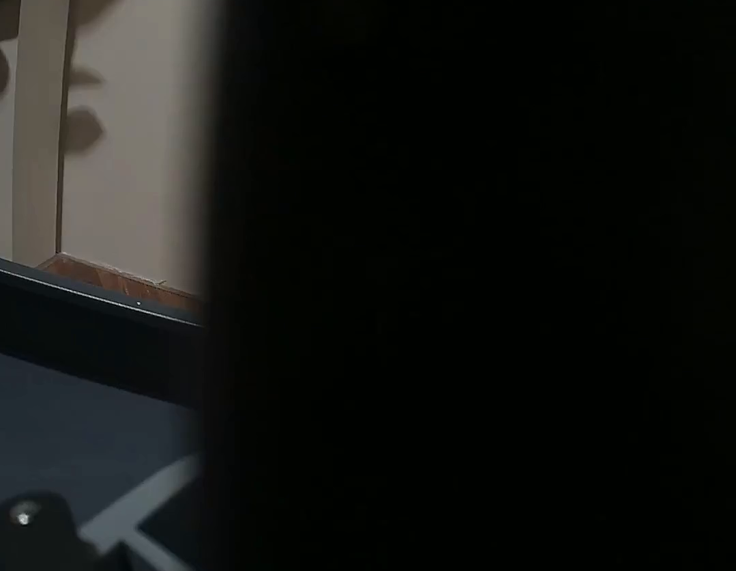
From the camera's point of view, is pixel (x=151, y=324) or pixel (x=142, y=48) farther away? -> pixel (x=142, y=48)
From where this photo was taken, how far away is pixel (x=177, y=419)? -> 0.38 m
What is the distance between the camera and pixel (x=28, y=149)? -> 1.78 m
How long would a straight line from pixel (x=151, y=324) to pixel (x=184, y=61) be? -> 1.52 m
Compare the depth of pixel (x=184, y=61) and pixel (x=110, y=282). Which is farther? -> pixel (x=110, y=282)
Depth reading at pixel (x=148, y=121)? -> 1.82 m
Pixel (x=142, y=48) from pixel (x=110, y=282), distance? -> 0.66 m
